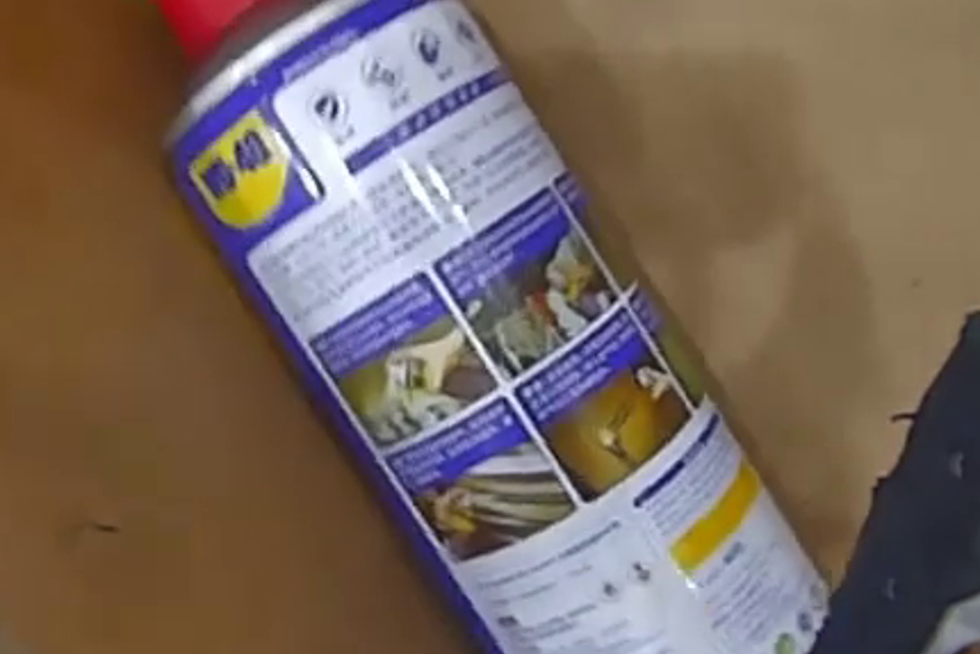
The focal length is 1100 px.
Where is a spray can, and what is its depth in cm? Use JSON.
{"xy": [363, 158], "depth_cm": 18.4}
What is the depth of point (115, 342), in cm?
18.4
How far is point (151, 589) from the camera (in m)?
0.166
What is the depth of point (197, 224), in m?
0.216
